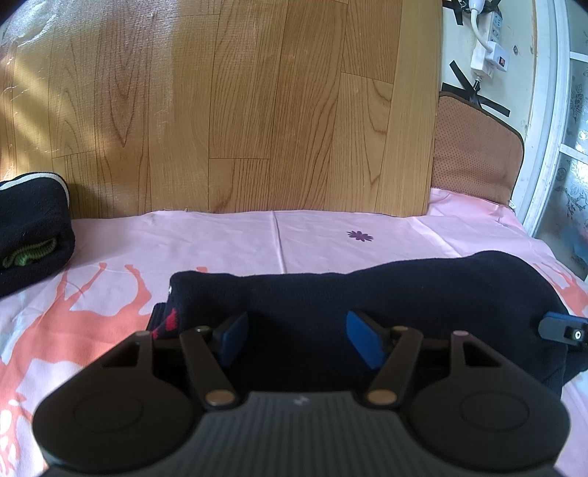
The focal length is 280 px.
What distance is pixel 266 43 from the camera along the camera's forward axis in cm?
29.7

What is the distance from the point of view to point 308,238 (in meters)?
0.336

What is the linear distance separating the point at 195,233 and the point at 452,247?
1.127 ft

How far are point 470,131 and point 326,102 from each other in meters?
0.286

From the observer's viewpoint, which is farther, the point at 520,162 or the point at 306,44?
the point at 520,162

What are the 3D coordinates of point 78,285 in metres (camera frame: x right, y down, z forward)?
(-0.206, 0.034, 0.196)

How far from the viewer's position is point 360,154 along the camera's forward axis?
0.407 m

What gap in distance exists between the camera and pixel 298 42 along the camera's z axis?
0.305 meters

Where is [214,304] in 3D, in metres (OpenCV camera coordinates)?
(-0.044, 0.028, 0.135)

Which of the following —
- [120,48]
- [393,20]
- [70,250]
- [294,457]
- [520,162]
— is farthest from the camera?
[520,162]

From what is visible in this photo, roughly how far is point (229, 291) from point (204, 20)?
35.7 cm

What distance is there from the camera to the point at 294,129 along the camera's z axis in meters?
0.370

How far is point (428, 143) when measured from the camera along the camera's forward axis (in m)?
0.410

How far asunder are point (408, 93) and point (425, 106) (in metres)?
0.039

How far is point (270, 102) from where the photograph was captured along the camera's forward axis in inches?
13.53

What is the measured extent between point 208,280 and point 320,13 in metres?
0.381

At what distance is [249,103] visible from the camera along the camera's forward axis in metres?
0.338

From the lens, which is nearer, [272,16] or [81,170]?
[272,16]

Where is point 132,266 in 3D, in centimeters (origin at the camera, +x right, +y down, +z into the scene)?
(-16.5, 1.8, 23.7)

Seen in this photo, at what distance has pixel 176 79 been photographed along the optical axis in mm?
295

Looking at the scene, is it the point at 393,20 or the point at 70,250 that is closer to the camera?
the point at 70,250

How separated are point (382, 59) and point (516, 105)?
1.229 feet

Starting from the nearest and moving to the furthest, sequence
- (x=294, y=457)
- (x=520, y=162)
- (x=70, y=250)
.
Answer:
(x=294, y=457), (x=70, y=250), (x=520, y=162)
